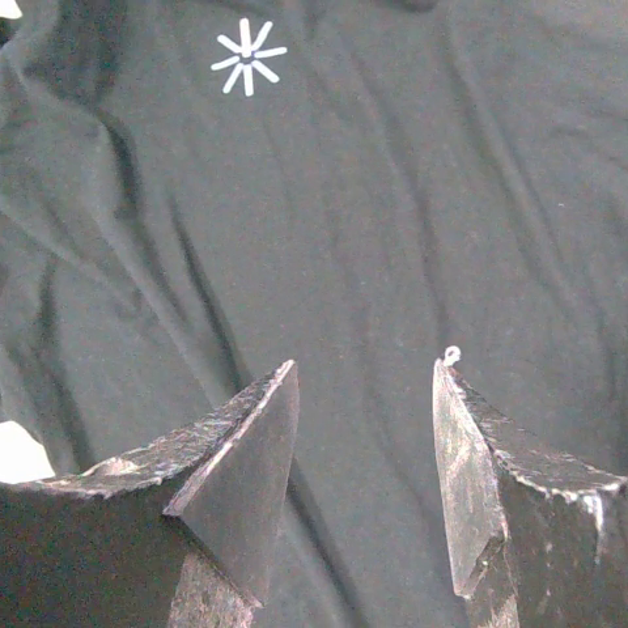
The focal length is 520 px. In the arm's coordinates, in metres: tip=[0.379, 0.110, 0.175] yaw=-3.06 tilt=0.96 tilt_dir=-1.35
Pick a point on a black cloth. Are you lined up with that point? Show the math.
Black cloth: at (542, 186)
Going straight down, the gripper lands at: (429, 361)
Error right in the picture ~ 0.066 m
Error up in the picture ~ 0.101 m
Picture right, in the arm's axes = (cos(yaw), sin(yaw)) = (cos(-3.06), sin(-3.06)) = (-0.997, -0.082)
Picture up, in the arm's axes = (-sin(yaw), cos(yaw)) = (0.082, -0.997)
Move = error right * picture right + error up * picture up = 0.066 * (-0.997, -0.082) + 0.101 * (0.082, -0.997) = (-0.058, -0.106) m
New position = tip + move = (0.379, 0.110) + (-0.058, -0.106) = (0.321, 0.004) m
Distance to move = sqrt((-0.058)**2 + (-0.106)**2) = 0.121 m
Lined up (within 0.02 m)? 0.121 >= 0.02, so no
